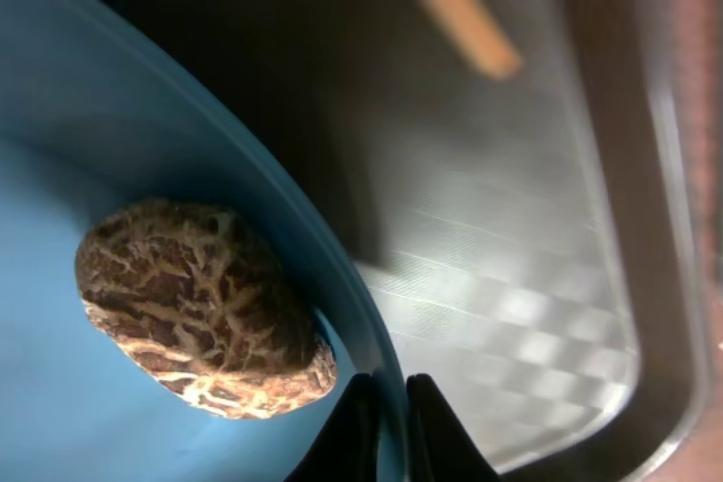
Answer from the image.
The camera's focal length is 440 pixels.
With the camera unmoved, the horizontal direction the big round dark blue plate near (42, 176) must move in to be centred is right.
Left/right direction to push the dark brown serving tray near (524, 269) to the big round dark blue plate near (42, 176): left.
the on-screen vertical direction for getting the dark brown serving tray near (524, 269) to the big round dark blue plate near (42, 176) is up
